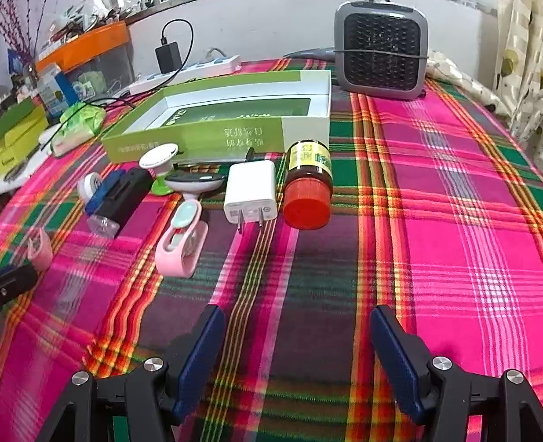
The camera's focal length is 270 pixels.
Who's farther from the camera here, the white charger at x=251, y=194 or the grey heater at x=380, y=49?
grey heater
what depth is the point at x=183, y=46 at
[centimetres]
62.8
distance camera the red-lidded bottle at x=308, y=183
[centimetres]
15.0
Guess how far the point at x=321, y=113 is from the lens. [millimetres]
274
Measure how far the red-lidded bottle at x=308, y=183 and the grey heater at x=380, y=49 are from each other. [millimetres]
240
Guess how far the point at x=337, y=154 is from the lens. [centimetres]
21.7
